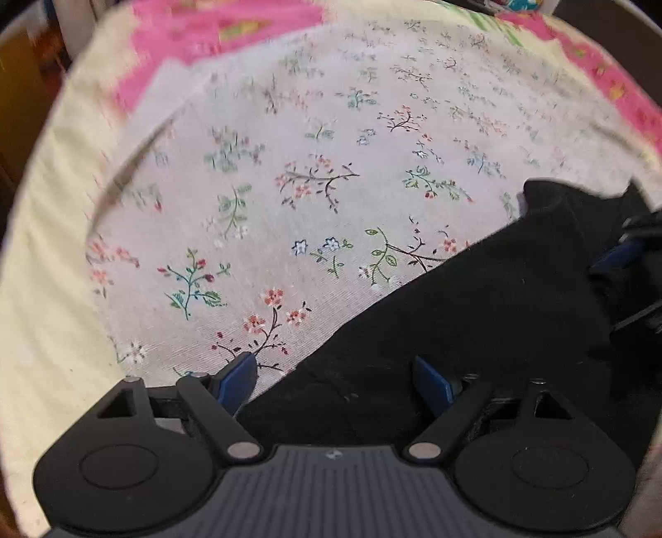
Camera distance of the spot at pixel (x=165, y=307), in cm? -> 13.5 cm
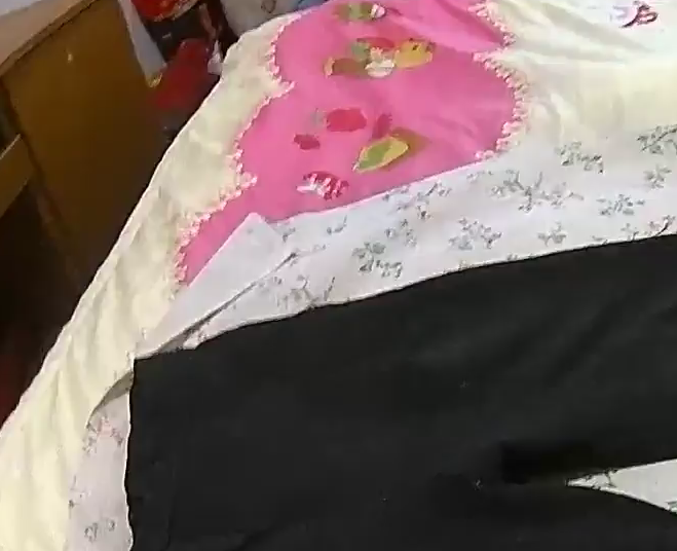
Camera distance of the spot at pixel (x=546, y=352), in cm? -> 52.8 cm
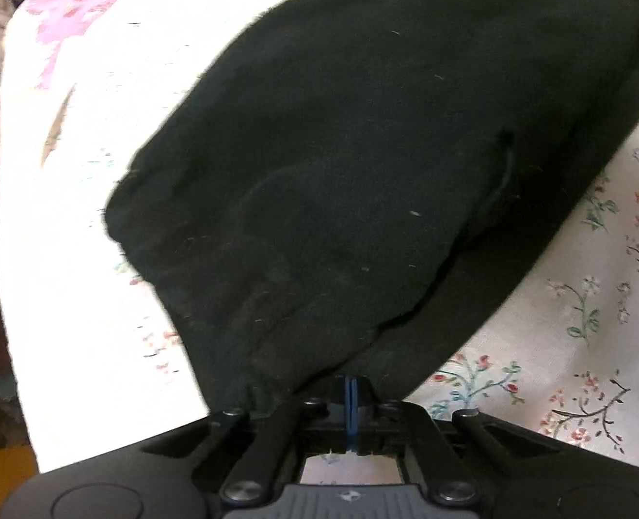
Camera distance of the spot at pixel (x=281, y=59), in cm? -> 20.5 cm
